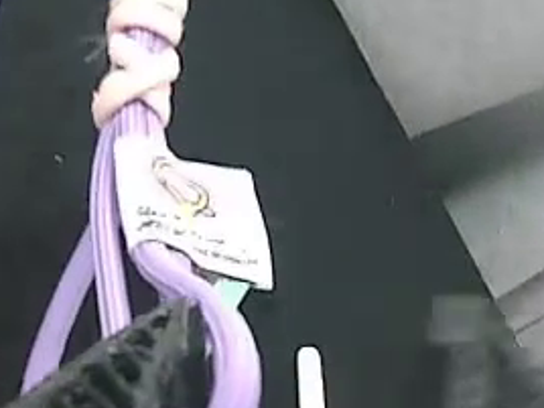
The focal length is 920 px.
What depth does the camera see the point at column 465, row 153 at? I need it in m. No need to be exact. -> Maybe 0.65 m.
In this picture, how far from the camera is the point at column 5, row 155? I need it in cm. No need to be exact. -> Looks like 41 cm.
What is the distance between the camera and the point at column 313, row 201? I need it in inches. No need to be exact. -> Looks like 19 in.
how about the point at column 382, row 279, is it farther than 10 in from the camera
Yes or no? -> yes
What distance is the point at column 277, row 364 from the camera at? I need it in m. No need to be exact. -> 0.44 m.
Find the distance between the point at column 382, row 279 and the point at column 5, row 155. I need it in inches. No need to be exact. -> I'd say 8 in.
